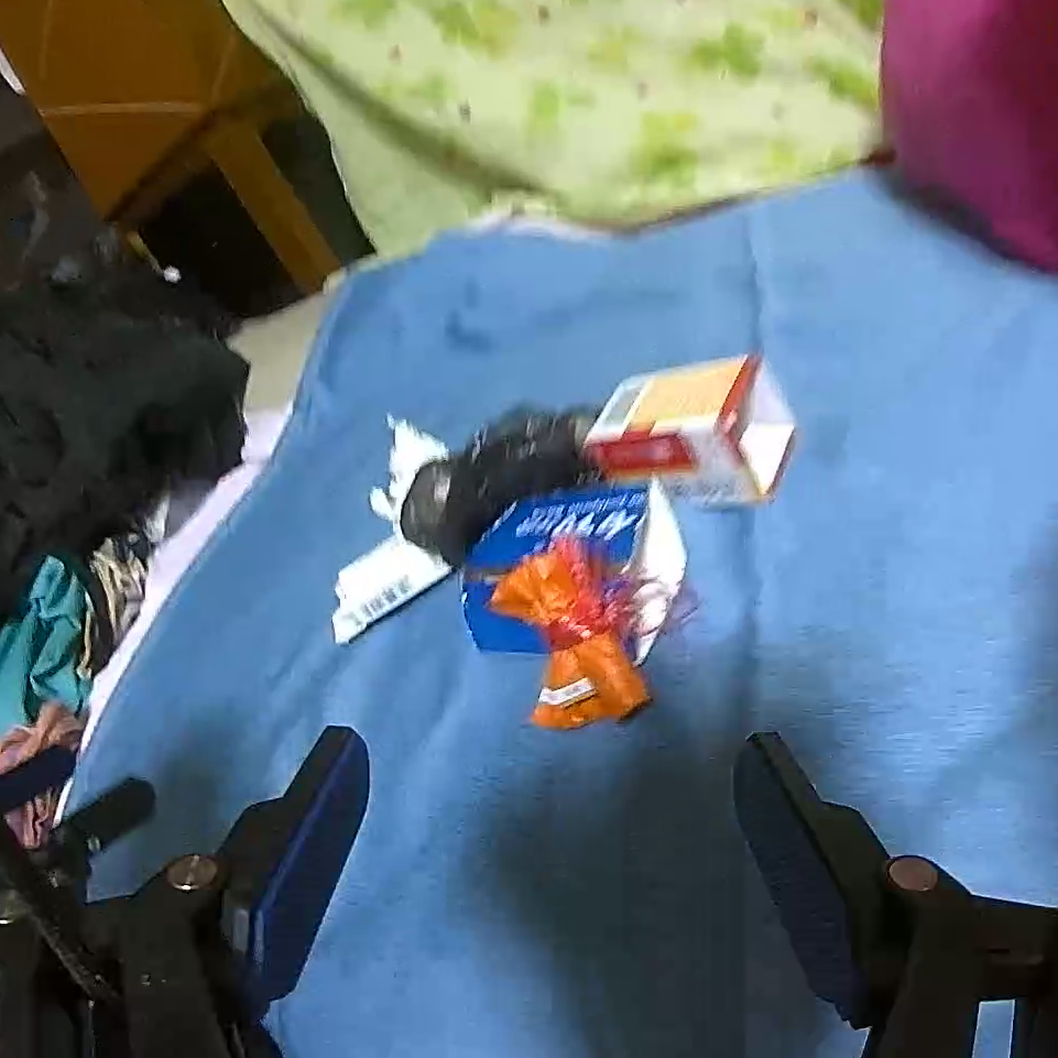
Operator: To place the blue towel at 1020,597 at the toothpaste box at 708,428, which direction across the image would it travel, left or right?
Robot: left
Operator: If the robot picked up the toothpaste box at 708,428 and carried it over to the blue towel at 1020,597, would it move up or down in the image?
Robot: down
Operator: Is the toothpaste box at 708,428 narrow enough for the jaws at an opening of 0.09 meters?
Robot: yes
